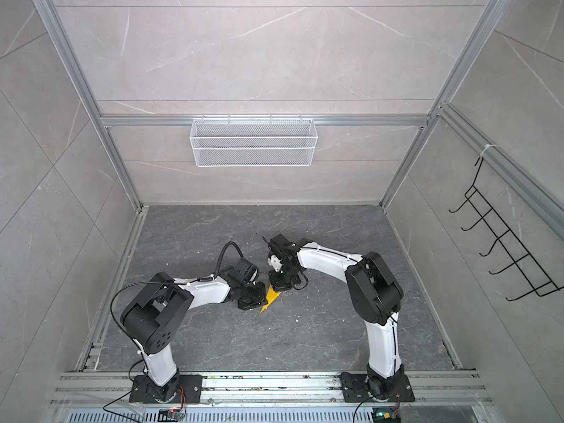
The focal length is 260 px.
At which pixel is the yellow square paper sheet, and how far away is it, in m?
(272, 295), 0.937 m
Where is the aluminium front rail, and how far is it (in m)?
(110, 389), 0.761 m
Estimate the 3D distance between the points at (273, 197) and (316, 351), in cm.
69.4
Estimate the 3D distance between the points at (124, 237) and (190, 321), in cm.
54.8
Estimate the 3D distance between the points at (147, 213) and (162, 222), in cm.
10.6
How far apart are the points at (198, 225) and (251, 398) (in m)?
0.685
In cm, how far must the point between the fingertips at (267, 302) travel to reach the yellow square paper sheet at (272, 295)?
4.0
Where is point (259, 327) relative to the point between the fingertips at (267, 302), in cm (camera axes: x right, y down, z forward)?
-2.6, 7.1, -3.8
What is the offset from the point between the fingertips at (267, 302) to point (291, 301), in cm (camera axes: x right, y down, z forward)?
9.0, 0.1, 1.9
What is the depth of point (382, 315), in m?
0.534
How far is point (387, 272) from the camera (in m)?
0.561
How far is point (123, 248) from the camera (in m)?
1.137
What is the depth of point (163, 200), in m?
1.262
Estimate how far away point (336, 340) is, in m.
0.843
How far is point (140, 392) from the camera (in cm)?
74.0
